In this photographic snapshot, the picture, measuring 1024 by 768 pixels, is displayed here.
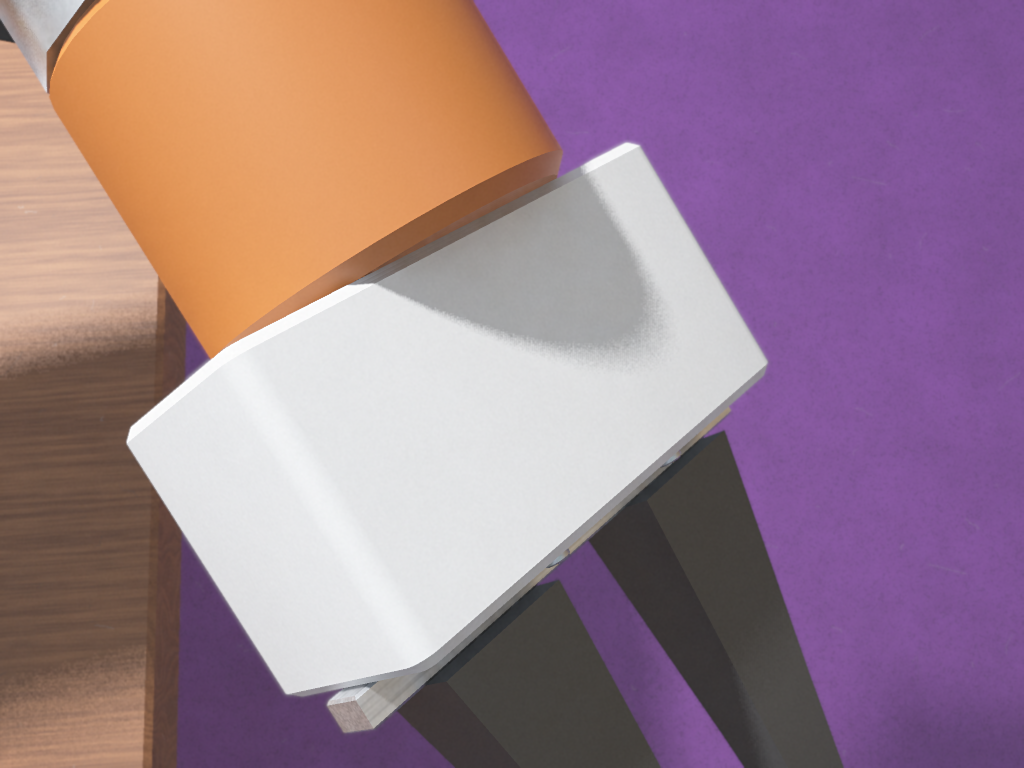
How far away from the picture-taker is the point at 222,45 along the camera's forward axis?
0.163 m

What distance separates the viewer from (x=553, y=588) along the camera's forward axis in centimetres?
18.7

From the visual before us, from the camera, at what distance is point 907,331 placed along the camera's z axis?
1044mm

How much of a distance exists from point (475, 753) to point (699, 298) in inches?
3.63

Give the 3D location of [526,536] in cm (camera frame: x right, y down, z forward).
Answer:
(0.2, 2.3, 17.1)

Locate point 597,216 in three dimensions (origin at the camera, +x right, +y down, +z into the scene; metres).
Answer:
(0.015, -0.030, 0.202)

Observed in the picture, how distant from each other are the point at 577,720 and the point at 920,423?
906 millimetres

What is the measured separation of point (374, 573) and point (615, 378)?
6.0cm

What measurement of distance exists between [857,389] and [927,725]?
29.6cm

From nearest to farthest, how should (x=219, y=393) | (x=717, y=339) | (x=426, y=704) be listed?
(x=219, y=393), (x=426, y=704), (x=717, y=339)

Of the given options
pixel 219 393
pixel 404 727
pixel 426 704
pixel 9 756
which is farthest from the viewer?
pixel 404 727

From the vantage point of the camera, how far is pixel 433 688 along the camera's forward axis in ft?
0.568

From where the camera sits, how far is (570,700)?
0.184m

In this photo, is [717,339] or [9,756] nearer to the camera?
[717,339]

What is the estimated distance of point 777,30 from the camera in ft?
3.773

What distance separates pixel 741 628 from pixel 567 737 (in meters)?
0.049

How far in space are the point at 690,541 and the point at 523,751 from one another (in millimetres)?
55

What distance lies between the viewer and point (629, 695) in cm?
93.4

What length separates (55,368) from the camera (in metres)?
0.351

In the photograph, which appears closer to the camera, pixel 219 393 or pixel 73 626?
pixel 219 393

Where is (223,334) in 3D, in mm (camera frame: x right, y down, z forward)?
(-46, -8, 178)

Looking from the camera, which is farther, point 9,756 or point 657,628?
point 9,756

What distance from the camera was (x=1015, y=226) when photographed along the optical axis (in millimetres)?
1081
